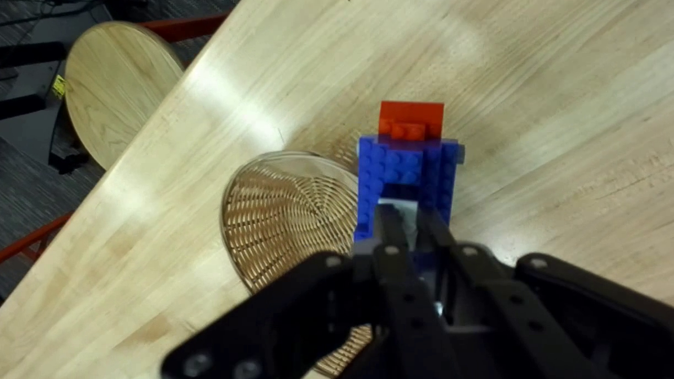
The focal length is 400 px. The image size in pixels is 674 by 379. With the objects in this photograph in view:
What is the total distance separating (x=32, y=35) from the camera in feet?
4.59

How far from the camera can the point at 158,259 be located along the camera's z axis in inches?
18.01

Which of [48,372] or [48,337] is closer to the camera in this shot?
[48,337]

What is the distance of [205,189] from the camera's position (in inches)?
15.50

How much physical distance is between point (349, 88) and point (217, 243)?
21.8cm

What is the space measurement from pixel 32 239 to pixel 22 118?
0.62 meters

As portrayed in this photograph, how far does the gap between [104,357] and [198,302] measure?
0.24 m

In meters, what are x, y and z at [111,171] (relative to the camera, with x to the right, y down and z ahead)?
(-0.240, -0.020, 0.429)

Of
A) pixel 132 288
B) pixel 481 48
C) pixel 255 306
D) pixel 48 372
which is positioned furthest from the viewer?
pixel 48 372

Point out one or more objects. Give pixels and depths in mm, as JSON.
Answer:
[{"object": "red nose", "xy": [411, 120], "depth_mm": 192}]

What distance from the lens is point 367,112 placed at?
12.22 inches

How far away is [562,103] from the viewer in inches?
10.40

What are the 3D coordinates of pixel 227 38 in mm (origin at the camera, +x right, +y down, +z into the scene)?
(-88, -121, 325)

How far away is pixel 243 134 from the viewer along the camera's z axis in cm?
35.5

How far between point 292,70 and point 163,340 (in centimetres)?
39.8

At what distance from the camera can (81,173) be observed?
1.99 m

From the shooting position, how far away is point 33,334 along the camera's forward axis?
0.63 m

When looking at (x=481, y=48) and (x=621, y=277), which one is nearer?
(x=481, y=48)
